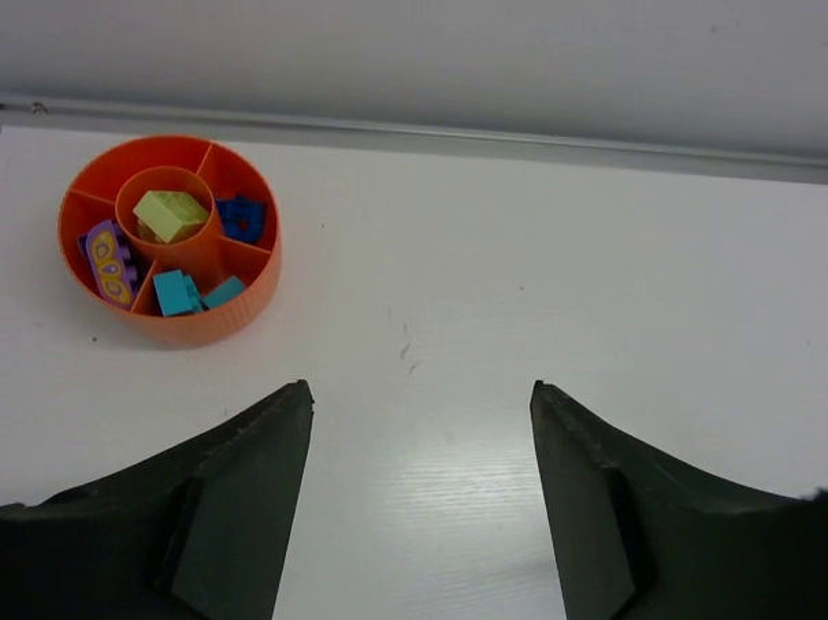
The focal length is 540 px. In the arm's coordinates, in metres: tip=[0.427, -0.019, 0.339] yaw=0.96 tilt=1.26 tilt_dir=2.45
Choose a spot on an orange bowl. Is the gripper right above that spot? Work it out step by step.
Orange bowl: at (208, 253)
Spot straight below the gripper: (343, 493)
Offset right in the image ≈ -0.114 m
Offset up in the image ≈ 0.161 m
Image right, in the arm's axes = (cos(yaw), sin(yaw)) = (cos(0.96), sin(0.96)) = (0.574, 0.819)
Image up, in the arm's axes = (-sin(yaw), cos(yaw)) = (-0.819, 0.574)
Move = offset right × image right + offset up × image up = -0.114 × (0.574, 0.819) + 0.161 × (-0.819, 0.574) = (-0.197, -0.001) m
Goal = tip + move = (0.427, -0.019) + (-0.197, -0.001) = (0.230, -0.020) m
Length of the move = √((-0.197)² + (-0.001)²) = 0.197 m
Lined up (within 0.02 m)? 0.197 ≥ 0.02, so no
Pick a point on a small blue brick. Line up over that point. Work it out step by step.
Small blue brick: at (233, 286)
Spot straight below the gripper: (343, 493)
Offset right in the image ≈ -0.099 m
Offset up in the image ≈ 0.150 m
Image right, in the arm's axes = (cos(yaw), sin(yaw)) = (cos(0.96), sin(0.96)) = (0.574, 0.819)
Image up, in the arm's axes = (-sin(yaw), cos(yaw)) = (-0.819, 0.574)
Move = offset right × image right + offset up × image up = -0.099 × (0.574, 0.819) + 0.150 × (-0.819, 0.574) = (-0.180, 0.005) m
Goal = tip + move = (0.427, -0.019) + (-0.180, 0.005) = (0.247, -0.014) m
Length of the move = √((-0.180)² + 0.005²) = 0.180 m
Lined up already (within 0.02 m)? 0.180 ≥ 0.02, so no
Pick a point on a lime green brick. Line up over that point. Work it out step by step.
Lime green brick: at (171, 215)
Spot straight below the gripper: (343, 493)
Offset right in the image ≈ -0.133 m
Offset up in the image ≈ 0.168 m
Image right, in the arm's axes = (cos(yaw), sin(yaw)) = (cos(0.96), sin(0.96)) = (0.574, 0.819)
Image up, in the arm's axes = (-sin(yaw), cos(yaw)) = (-0.819, 0.574)
Move = offset right × image right + offset up × image up = -0.133 × (0.574, 0.819) + 0.168 × (-0.819, 0.574) = (-0.214, -0.012) m
Goal = tip + move = (0.427, -0.019) + (-0.214, -0.012) = (0.213, -0.031) m
Length of the move = √((-0.214)² + (-0.012)²) = 0.214 m
Lined up already (within 0.02 m)? 0.214 ≥ 0.02, so no
